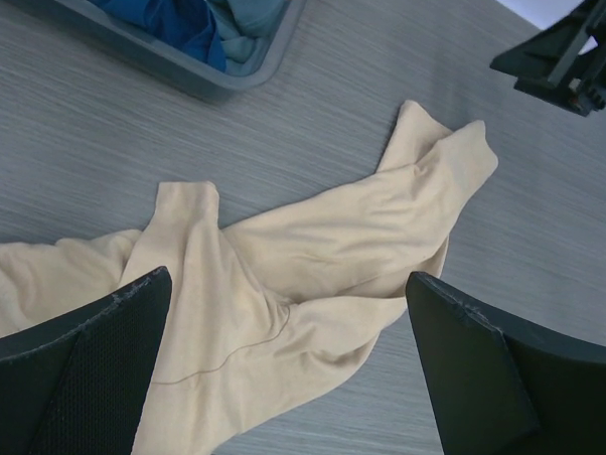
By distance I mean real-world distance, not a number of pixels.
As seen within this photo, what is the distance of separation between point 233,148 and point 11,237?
0.207 metres

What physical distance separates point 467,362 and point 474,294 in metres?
0.427

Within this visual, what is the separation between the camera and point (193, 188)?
345 mm

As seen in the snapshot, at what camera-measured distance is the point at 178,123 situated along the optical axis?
388 mm

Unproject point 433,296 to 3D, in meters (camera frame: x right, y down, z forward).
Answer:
(0.041, 0.021, 0.123)

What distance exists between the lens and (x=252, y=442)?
1.160 feet

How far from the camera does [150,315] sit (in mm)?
126

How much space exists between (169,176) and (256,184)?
0.085m

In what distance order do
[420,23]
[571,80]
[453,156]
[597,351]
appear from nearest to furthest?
[597,351] → [571,80] → [453,156] → [420,23]

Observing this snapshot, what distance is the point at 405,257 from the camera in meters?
0.431

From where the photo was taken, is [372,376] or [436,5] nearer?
[372,376]

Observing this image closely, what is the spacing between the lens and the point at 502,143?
56.6 cm

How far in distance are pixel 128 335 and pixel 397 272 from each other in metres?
0.350

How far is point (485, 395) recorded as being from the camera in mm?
90

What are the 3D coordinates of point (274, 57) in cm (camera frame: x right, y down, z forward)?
(-2.5, -14.7, 34.3)

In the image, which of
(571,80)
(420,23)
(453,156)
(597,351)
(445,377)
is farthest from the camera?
(420,23)

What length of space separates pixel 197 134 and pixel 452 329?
13.49 inches

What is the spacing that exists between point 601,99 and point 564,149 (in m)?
0.252

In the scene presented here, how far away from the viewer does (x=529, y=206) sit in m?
0.560

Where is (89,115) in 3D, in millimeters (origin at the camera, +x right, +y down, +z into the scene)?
(-195, -103, 357)

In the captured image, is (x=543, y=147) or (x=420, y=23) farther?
(x=543, y=147)

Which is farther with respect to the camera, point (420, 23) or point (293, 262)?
point (420, 23)

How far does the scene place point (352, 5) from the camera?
1.672ft
